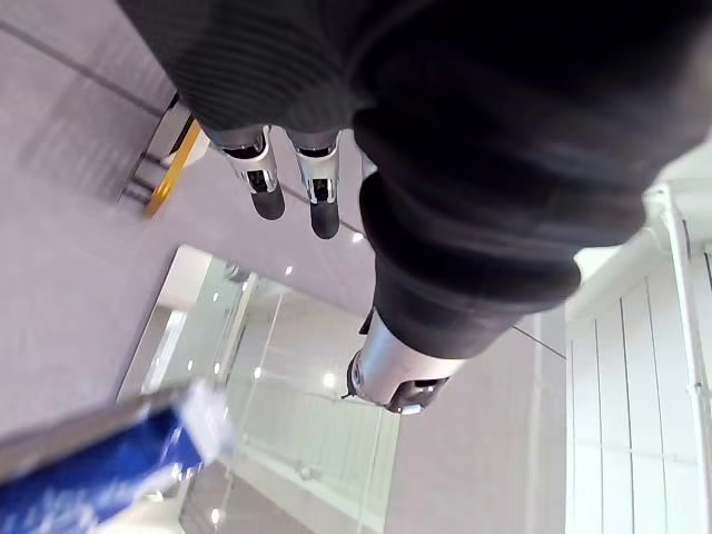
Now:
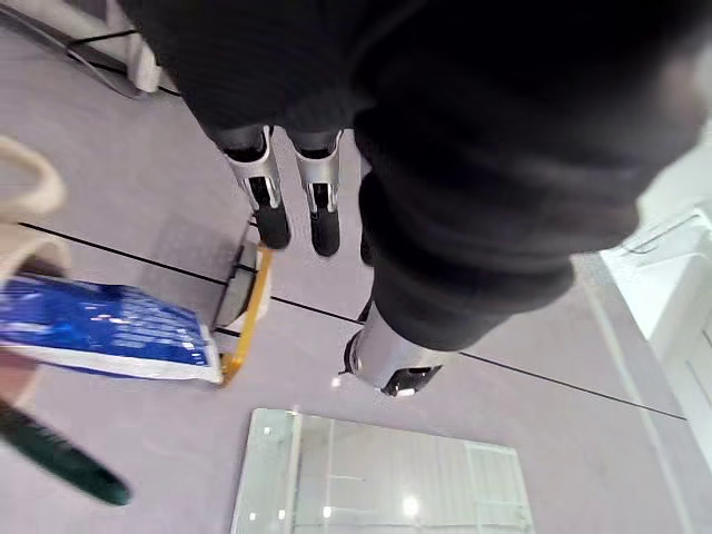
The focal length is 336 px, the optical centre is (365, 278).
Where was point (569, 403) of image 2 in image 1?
hidden
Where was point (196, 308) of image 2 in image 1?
[130, 131]
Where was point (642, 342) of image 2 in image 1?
hidden
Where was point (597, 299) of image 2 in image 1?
hidden
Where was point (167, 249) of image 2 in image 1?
[107, 63]
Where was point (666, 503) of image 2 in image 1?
[522, 412]
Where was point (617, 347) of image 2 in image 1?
hidden
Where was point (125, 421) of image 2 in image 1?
[47, 219]
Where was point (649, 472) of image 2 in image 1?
[518, 387]
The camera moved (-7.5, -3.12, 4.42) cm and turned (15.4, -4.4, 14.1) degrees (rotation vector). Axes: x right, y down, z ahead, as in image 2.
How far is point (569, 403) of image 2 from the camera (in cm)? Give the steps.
Match in image 1: hidden, so can't triangulate
Depth by eye ≈ 84.7 cm
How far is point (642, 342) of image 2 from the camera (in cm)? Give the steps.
Match in image 1: hidden, so can't triangulate
Depth by eye ≈ 120.2 cm
